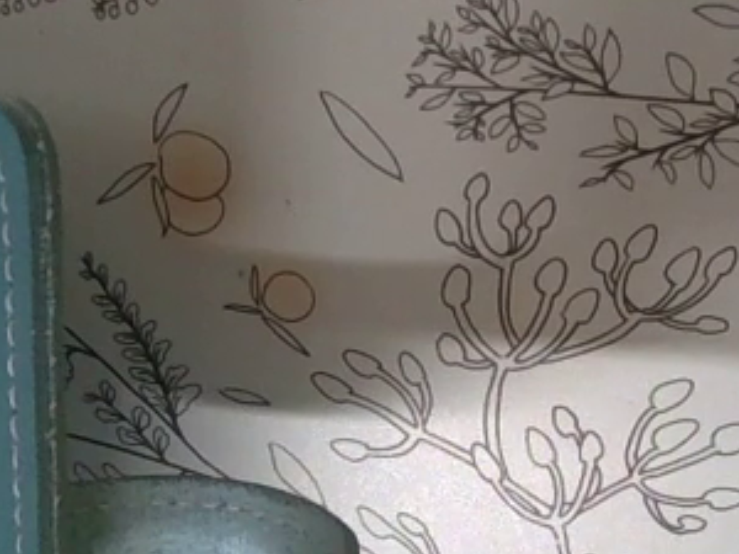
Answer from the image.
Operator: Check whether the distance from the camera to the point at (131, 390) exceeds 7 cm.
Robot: yes
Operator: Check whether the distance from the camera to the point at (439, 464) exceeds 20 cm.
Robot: no
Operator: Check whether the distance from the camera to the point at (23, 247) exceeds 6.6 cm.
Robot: yes
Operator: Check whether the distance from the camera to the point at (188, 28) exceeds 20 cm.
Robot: no
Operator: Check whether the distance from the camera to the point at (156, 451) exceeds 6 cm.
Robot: yes
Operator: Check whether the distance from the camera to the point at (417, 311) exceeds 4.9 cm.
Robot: yes
